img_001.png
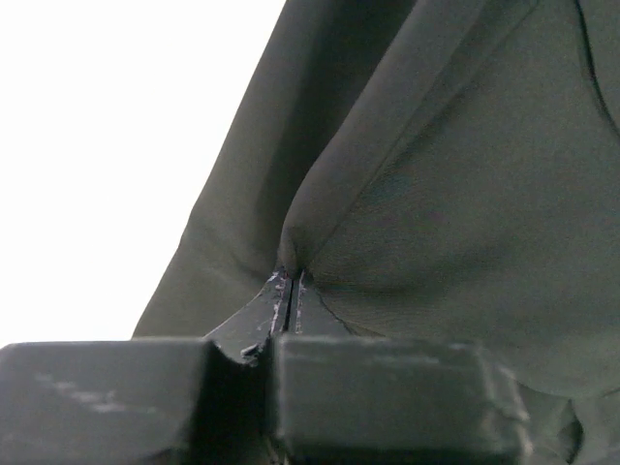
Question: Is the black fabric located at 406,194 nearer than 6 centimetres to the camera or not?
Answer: No.

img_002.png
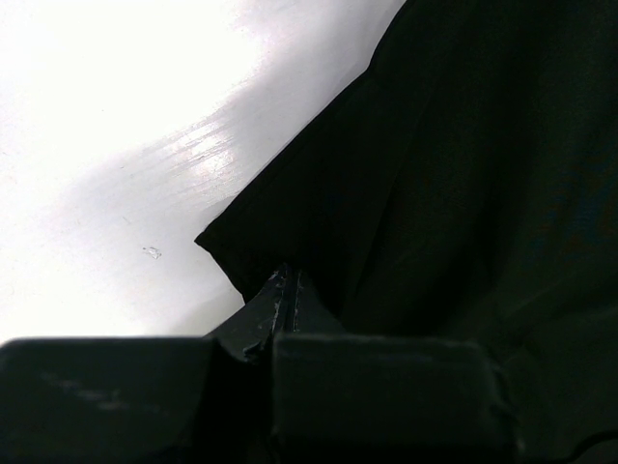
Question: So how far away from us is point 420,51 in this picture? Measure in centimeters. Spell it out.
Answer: Twelve centimetres.

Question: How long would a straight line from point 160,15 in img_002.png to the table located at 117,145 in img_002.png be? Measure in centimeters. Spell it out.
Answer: Four centimetres.

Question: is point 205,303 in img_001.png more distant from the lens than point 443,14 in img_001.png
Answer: Yes.

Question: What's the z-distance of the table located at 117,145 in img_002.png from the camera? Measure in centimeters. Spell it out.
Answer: Thirteen centimetres.

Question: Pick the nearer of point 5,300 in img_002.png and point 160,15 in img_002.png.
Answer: Point 160,15 in img_002.png.

